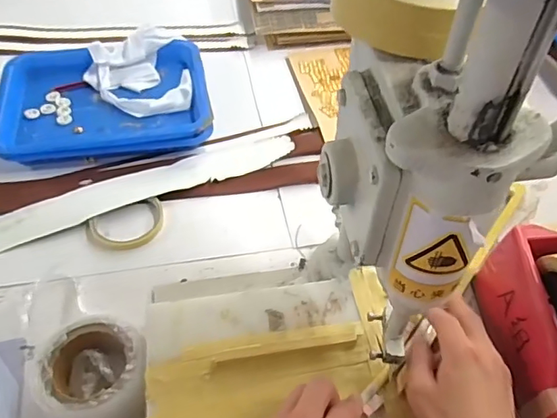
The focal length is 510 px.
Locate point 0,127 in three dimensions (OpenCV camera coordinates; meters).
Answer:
(-0.360, -0.105, 0.688)

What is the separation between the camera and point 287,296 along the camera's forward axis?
50.7cm

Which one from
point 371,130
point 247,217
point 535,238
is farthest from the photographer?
point 247,217

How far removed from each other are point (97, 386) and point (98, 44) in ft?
1.69

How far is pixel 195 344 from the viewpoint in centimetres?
46.5

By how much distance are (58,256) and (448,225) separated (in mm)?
476

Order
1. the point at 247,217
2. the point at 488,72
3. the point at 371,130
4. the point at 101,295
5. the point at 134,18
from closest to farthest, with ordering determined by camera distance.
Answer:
the point at 488,72 → the point at 371,130 → the point at 101,295 → the point at 247,217 → the point at 134,18

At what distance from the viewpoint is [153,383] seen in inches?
17.46

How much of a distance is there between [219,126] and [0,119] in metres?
0.29

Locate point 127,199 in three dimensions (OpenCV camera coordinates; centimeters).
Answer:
(-18.9, -1.1, 65.2)

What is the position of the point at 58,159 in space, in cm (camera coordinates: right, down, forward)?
(-28.2, -6.3, 67.5)

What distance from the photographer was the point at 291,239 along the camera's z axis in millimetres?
630

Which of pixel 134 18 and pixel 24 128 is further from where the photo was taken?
pixel 134 18

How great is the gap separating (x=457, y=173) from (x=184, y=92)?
1.847ft

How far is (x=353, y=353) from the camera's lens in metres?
0.46

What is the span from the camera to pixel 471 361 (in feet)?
1.26

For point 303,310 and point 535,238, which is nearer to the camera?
point 535,238

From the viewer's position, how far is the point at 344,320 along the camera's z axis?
0.49 metres

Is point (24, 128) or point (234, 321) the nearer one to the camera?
point (234, 321)

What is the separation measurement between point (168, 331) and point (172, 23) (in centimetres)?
61.5

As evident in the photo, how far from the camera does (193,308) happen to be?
19.35 inches

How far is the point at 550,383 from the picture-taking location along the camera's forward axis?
0.39 m

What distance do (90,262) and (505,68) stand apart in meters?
0.51
